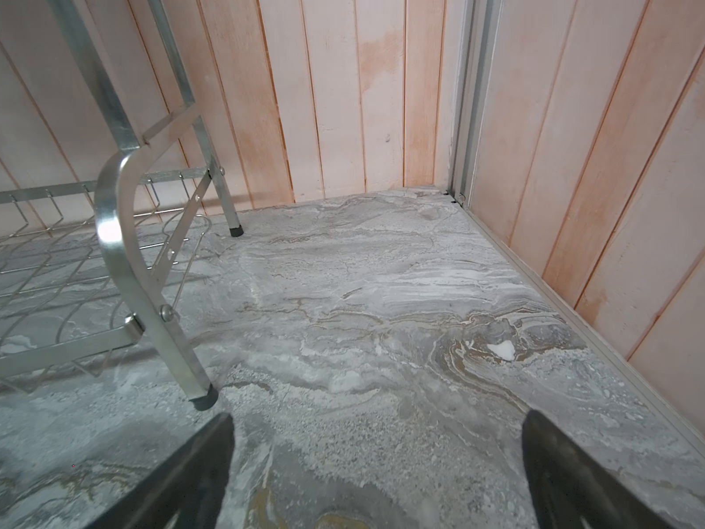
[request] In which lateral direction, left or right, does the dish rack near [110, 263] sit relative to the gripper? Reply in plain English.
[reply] To line up with the dish rack near [110, 263], the gripper must shift left.
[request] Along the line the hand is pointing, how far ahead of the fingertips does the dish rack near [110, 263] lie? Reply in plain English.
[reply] The forward offset of the dish rack near [110, 263] from the gripper's fingertips along the approach axis is 74 mm.
